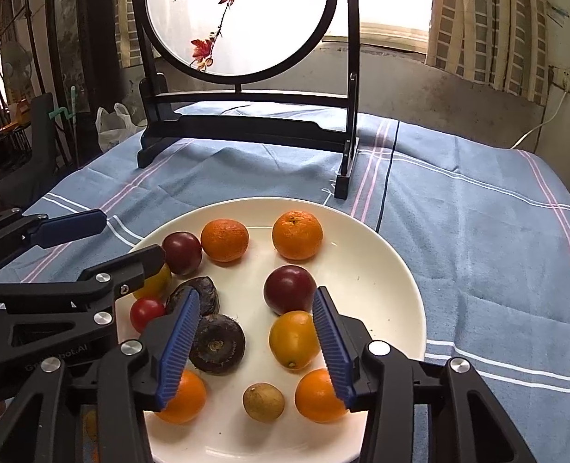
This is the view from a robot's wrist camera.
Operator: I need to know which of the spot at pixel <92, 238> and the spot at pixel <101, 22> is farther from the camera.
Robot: The farther one is the spot at pixel <101, 22>.
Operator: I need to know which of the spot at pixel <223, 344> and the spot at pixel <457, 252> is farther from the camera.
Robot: The farther one is the spot at pixel <457, 252>.
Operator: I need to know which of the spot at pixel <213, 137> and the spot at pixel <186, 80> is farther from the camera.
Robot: The farther one is the spot at pixel <186, 80>.
